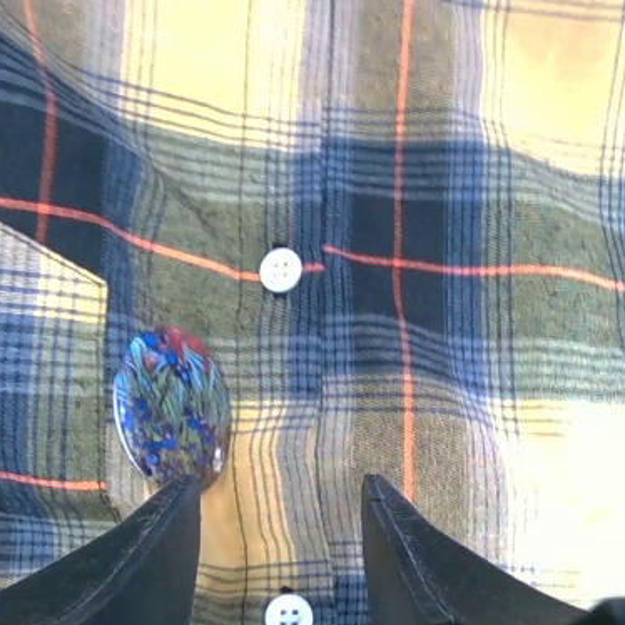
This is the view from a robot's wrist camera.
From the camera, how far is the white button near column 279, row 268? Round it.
Its depth is about 18 cm.
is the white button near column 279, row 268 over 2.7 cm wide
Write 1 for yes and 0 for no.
0
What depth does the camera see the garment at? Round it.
Roughly 20 cm from the viewpoint.
